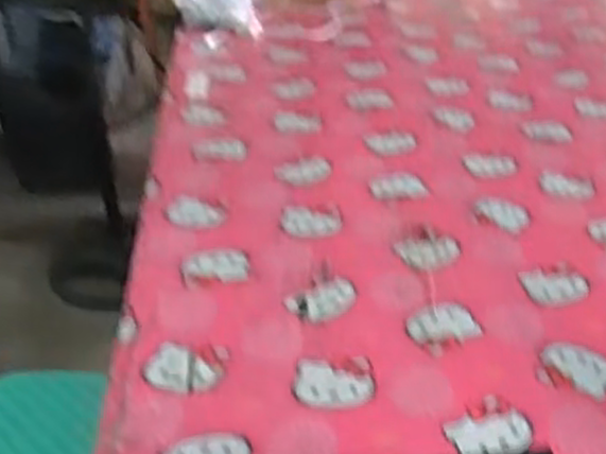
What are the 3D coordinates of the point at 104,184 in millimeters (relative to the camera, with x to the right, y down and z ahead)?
(-537, -112, 2432)

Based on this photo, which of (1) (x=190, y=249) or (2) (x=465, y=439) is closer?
(2) (x=465, y=439)

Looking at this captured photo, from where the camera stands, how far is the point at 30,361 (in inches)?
91.73

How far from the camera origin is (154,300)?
0.938m

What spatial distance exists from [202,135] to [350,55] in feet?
1.335

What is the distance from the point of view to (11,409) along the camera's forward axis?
48.14 inches

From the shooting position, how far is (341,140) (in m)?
1.267

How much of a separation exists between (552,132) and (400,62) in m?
0.379

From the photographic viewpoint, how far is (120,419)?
78.0 centimetres

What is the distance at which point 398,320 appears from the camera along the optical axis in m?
0.878

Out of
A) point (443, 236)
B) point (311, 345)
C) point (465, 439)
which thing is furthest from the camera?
point (443, 236)

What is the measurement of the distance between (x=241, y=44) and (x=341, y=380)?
1.013 m

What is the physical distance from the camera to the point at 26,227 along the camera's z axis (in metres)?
2.549

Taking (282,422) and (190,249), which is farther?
(190,249)

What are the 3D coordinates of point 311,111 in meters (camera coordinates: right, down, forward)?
(0.019, -0.186, 1.359)

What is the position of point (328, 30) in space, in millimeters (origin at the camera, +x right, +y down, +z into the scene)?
(59, -398, 1704)

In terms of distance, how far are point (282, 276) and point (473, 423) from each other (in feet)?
1.060

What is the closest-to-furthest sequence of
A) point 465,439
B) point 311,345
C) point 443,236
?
point 465,439, point 311,345, point 443,236

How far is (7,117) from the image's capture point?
9.263 feet

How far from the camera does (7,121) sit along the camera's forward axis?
283.3 centimetres

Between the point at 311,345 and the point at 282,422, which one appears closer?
the point at 282,422

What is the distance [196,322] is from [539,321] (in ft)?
1.224

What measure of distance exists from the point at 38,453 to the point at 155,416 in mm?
467
